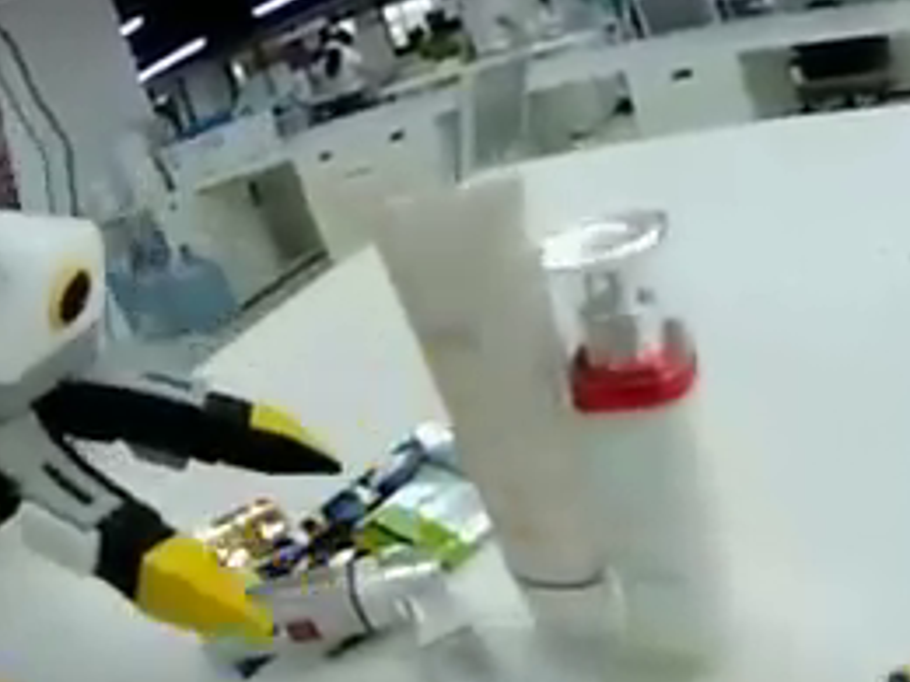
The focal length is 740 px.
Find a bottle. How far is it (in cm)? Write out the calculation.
Location: (635, 368)
Edge pixels: (583, 455), (700, 433)
Size in pixels = √((700 - 583)² + (455 - 433)²) = 119 px
True size ≈ 3.7 cm
Depth = focal length · true size / size in pixels = 740 · 3.7 / 119 = 23.0 cm
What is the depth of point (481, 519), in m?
0.380
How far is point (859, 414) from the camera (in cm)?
34.9
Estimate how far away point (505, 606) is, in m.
0.321
